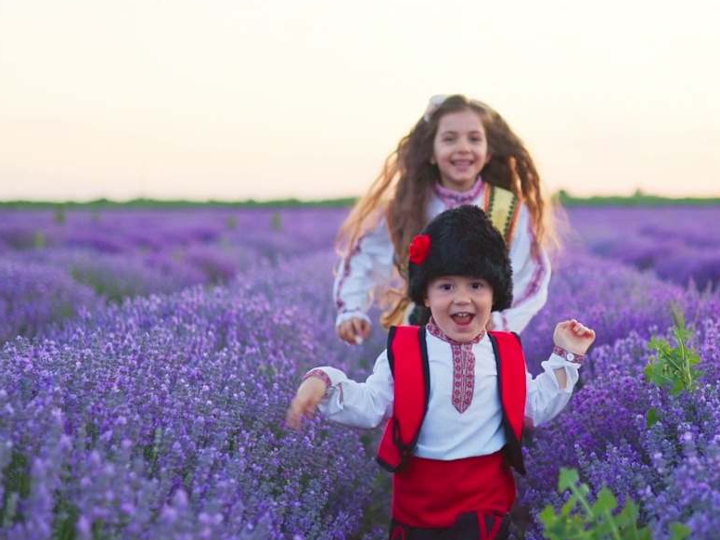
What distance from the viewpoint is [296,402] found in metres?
1.94

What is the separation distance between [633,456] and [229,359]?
1419 millimetres

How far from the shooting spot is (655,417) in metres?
2.04

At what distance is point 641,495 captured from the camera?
1.64 meters

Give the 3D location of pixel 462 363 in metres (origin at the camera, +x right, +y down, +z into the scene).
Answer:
(0.28, 0.26, 2.05)

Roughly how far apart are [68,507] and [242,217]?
62.6 ft

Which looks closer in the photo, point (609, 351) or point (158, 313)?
point (609, 351)

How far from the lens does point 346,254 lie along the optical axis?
327 centimetres

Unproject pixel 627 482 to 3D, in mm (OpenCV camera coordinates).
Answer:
(670, 535, 1814)

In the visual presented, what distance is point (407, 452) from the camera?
2028 millimetres

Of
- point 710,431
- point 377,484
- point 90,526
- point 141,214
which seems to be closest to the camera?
point 90,526

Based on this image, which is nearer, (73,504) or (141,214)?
(73,504)

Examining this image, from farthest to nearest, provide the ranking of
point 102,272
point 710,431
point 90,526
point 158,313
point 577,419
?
1. point 102,272
2. point 158,313
3. point 577,419
4. point 710,431
5. point 90,526

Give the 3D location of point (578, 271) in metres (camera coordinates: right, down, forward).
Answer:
(1.79, 0.01, 5.96)

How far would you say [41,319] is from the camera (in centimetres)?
453

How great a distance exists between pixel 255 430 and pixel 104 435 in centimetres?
62

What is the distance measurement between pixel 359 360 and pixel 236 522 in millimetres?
2508

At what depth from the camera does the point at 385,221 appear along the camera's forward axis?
328cm

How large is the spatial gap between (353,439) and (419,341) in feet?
2.34

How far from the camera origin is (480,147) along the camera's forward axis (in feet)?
9.73

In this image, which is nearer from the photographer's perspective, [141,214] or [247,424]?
[247,424]

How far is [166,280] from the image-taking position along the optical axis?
6763 millimetres

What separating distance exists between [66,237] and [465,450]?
10386mm
